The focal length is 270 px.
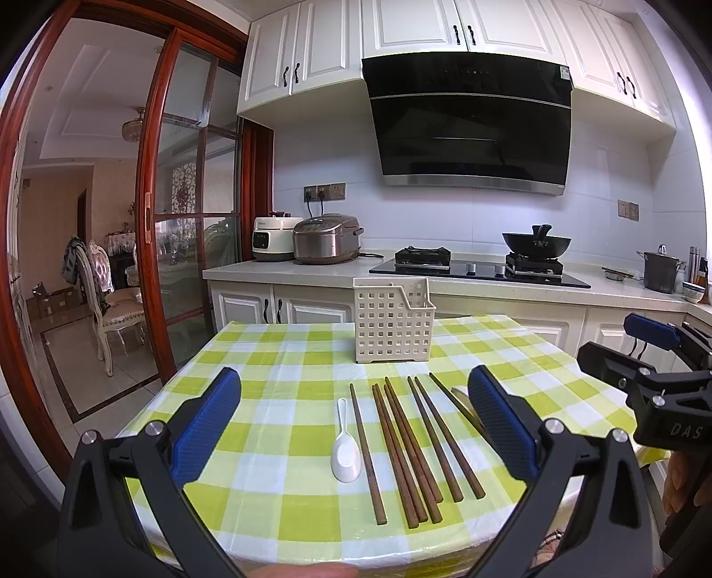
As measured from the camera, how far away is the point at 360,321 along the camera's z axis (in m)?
0.48

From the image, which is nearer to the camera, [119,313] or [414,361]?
[414,361]

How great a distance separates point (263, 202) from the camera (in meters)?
1.56

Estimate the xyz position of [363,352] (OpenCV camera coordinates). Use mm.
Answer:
(16, 110, 498)

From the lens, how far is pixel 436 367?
0.48 meters

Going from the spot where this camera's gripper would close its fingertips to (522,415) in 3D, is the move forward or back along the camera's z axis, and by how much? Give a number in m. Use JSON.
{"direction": "back", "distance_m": 0.058}

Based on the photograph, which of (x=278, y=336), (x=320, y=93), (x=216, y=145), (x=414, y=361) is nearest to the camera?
(x=414, y=361)

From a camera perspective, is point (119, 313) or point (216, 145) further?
point (119, 313)

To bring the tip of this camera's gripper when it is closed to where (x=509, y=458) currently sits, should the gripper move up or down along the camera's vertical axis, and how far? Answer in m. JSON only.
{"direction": "down", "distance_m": 0.020}

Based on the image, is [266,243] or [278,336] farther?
[266,243]

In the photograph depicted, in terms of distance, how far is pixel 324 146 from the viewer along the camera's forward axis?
4.612 feet

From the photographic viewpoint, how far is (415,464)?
0.25 m

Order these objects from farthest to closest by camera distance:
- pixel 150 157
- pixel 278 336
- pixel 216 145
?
1. pixel 216 145
2. pixel 150 157
3. pixel 278 336

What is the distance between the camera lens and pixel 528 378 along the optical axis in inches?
15.94

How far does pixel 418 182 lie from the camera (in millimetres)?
1206

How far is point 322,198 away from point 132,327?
6.817ft

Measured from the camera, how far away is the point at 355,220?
1266mm

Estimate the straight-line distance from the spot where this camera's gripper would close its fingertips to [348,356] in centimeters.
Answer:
40.9

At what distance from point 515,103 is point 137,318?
2724 millimetres

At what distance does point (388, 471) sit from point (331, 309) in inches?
28.65

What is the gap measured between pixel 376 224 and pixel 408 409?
1.18 metres

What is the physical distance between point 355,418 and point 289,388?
0.423 ft

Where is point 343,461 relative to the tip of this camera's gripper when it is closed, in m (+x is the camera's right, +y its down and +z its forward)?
(-0.012, 0.143, 0.120)

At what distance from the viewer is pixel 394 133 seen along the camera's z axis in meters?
1.06

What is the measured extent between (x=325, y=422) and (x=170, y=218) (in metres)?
1.22

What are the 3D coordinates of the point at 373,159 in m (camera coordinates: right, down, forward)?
(0.097, -0.705, 1.335)

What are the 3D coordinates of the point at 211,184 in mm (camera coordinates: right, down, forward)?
(-789, -594, 1277)
